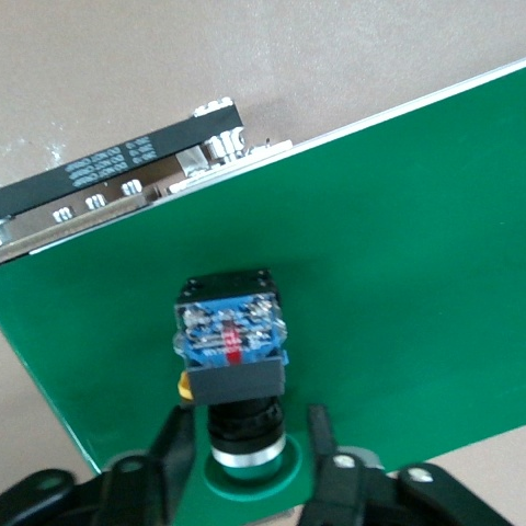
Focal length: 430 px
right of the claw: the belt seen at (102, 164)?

no

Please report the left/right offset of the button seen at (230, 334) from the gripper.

0.5 cm left

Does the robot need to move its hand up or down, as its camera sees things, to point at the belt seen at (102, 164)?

up

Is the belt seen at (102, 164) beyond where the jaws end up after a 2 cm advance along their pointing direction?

no

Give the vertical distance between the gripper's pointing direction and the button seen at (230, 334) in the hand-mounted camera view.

4.2 cm up

